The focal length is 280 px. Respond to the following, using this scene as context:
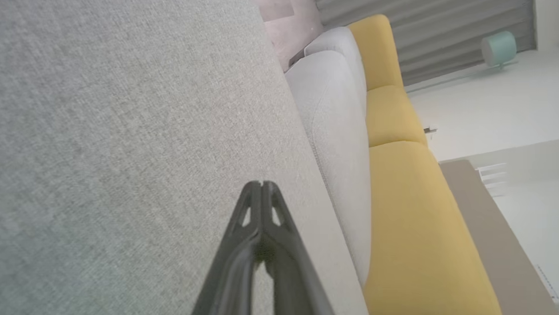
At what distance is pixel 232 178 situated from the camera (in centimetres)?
21.0

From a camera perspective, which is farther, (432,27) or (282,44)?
(432,27)

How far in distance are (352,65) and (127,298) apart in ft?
5.852

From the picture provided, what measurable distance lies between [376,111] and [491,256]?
1256 mm

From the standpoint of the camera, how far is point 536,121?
188.9 cm

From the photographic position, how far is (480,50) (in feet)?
10.482

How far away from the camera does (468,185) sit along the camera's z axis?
63.42 inches

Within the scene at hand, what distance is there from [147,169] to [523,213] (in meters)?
2.148

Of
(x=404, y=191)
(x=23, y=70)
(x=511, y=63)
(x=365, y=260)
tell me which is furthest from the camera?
(x=511, y=63)

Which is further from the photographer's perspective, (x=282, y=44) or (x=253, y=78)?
(x=282, y=44)

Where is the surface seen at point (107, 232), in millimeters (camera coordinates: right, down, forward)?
(-79, 34, 120)

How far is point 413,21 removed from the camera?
3.198m

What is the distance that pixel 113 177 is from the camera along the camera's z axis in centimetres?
12.8

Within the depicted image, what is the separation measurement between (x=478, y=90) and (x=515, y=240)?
1.940 m

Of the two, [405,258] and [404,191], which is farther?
[404,191]

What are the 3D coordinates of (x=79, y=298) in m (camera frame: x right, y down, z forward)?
(-0.083, 0.058, 0.105)

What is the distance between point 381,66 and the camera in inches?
103.71

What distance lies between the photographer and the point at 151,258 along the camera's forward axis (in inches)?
5.40

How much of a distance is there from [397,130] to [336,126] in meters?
1.137

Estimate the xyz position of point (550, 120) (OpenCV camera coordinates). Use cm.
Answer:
(173.9, -23.8, 184.6)

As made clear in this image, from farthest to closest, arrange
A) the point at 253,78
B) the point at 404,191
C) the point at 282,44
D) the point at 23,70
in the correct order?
the point at 282,44 > the point at 404,191 > the point at 253,78 > the point at 23,70

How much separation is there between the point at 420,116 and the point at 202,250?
282.4 cm

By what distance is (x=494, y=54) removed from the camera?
2763 mm
